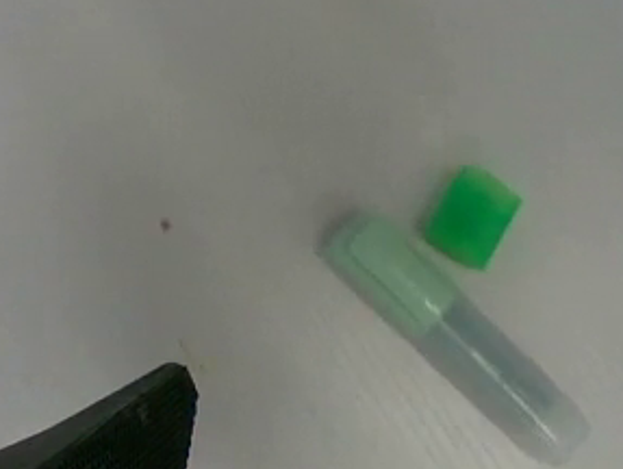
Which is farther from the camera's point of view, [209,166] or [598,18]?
[598,18]

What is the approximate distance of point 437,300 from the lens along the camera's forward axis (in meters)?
0.295

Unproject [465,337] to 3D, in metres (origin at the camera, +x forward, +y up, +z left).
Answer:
(0.308, -0.038, -0.057)

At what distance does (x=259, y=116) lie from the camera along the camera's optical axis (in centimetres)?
30.8

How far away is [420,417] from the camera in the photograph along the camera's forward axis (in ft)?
0.993

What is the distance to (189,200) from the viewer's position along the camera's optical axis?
0.986 feet

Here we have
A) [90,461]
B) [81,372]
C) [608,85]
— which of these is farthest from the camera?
[608,85]

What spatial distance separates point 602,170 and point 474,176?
0.196 ft

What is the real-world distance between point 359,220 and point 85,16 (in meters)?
0.115

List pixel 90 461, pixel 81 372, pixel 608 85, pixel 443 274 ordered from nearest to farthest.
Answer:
pixel 90 461
pixel 81 372
pixel 443 274
pixel 608 85

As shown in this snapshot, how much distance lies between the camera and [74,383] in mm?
287

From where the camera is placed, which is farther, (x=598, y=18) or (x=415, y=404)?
(x=598, y=18)

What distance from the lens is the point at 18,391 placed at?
0.284 meters

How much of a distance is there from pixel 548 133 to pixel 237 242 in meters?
0.127

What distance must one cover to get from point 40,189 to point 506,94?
170 millimetres

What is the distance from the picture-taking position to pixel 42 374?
286 mm

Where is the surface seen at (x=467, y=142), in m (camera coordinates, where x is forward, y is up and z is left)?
(0.319, 0.035, -0.059)

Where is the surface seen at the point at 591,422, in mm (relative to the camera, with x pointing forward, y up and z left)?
(313, -72, -107)

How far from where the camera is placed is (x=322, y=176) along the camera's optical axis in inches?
12.15

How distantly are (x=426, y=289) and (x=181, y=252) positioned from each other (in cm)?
8.4

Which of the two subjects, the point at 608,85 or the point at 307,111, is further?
the point at 608,85

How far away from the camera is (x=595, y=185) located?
1.067ft

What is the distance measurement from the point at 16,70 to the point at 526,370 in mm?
205
